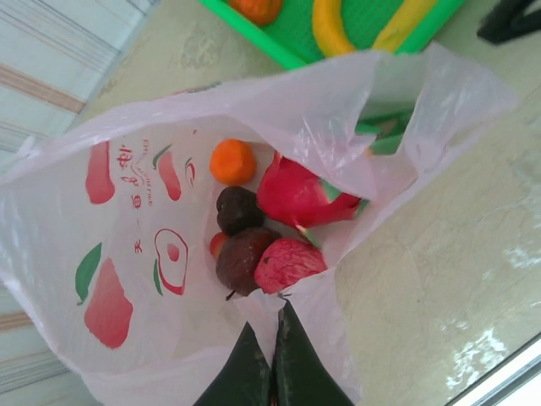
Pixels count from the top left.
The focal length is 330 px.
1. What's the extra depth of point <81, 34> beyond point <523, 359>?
0.292 m more distance.
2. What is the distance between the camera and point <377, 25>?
Approximately 0.385 m.
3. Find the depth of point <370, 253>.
Estimated at 0.360 m.
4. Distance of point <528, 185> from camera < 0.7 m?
Yes.
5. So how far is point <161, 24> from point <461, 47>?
Best guess: 0.475 m.
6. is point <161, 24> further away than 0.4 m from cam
Yes.
